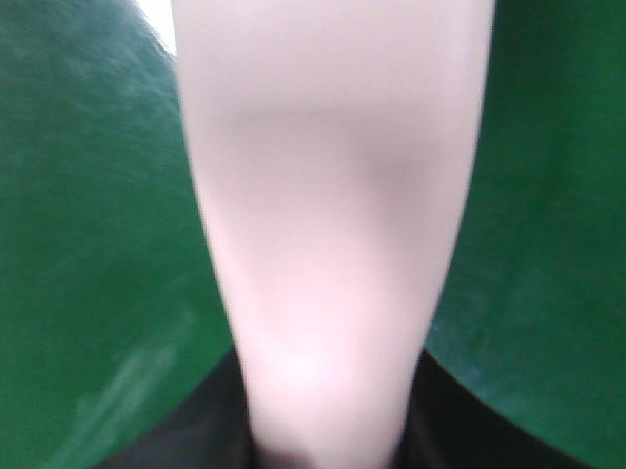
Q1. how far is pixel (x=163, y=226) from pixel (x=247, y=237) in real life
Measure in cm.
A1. about 10.1 cm

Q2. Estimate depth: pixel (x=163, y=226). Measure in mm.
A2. about 172 mm

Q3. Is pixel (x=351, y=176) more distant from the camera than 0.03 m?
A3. yep

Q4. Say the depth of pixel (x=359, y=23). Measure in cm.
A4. about 6.9 cm

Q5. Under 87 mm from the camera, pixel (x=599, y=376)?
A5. nope

